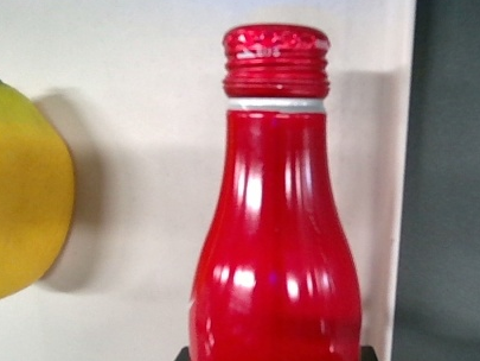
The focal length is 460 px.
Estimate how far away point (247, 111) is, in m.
0.10
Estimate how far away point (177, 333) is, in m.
0.20
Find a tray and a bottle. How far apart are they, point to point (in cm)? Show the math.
Tray: pixel (103, 21), depth ≈ 18.9 cm
Bottle: pixel (275, 306), depth ≈ 10.5 cm
Difference across the image ≈ 12.6 cm
Depth difference = 18.9 - 10.5 = 8.4 cm
Distance = √(difference across the image² + depth difference²) = √(12.6² + 8.4²) = 15.1 cm
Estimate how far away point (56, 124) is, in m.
0.20
